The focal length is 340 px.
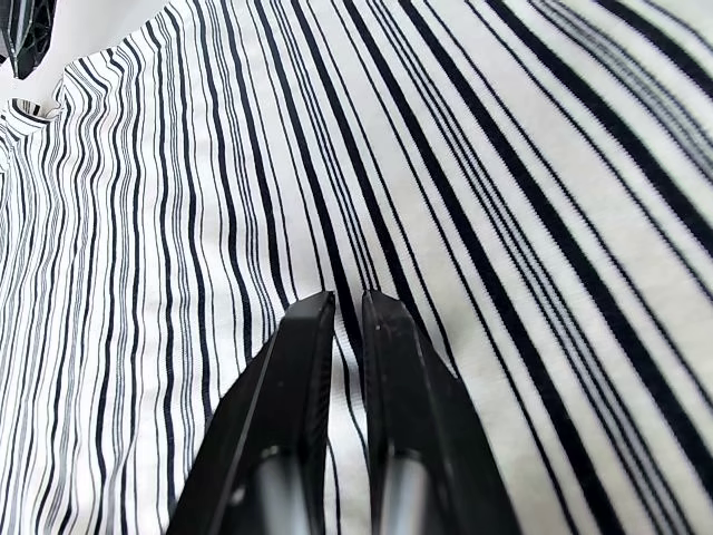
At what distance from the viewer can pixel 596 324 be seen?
0.257 ft

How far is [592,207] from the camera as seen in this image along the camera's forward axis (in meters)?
0.084

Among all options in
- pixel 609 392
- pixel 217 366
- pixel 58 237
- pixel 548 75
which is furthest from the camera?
pixel 58 237

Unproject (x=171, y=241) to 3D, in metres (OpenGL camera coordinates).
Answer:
(-0.090, 0.022, -0.161)

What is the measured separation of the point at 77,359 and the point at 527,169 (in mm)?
220

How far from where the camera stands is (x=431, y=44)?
126mm

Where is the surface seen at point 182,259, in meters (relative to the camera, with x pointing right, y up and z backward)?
(-0.082, 0.013, -0.155)

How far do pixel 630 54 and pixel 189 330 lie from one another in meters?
0.175

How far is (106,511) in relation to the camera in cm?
13.7

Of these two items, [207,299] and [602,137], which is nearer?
[602,137]

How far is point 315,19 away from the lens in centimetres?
16.3

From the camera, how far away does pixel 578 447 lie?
0.245 feet

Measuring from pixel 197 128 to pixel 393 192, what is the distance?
131mm

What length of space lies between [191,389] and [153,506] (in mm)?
46

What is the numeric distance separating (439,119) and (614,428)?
0.100 meters

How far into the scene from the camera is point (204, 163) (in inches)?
6.67

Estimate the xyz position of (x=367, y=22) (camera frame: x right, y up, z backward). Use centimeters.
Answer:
(0.3, 11.5, -14.7)

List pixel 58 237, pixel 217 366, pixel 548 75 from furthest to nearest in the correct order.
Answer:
pixel 58 237 → pixel 217 366 → pixel 548 75

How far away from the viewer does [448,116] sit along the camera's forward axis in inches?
4.45

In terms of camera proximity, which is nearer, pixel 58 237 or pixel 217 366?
pixel 217 366

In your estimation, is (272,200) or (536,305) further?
(272,200)

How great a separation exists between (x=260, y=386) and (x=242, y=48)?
0.650 feet

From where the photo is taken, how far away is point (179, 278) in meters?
0.153
